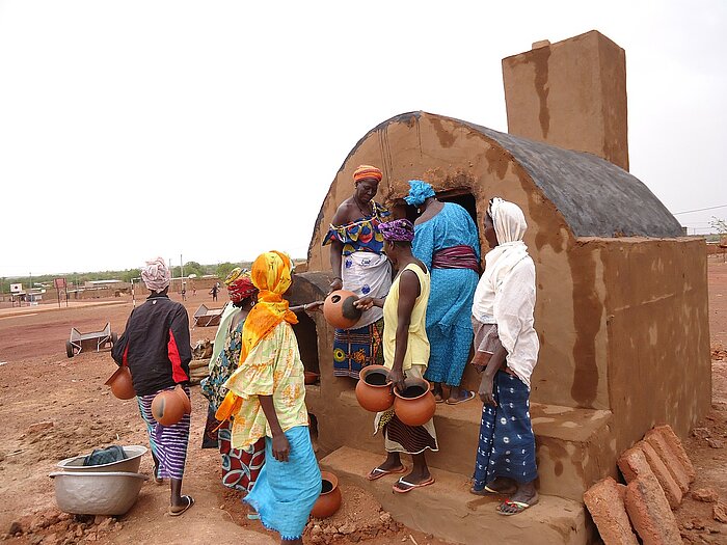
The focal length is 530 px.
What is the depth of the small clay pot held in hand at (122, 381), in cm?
398.8
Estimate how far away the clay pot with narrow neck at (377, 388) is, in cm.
341.0
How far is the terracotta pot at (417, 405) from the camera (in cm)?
330.3
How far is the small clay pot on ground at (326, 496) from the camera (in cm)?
357.4
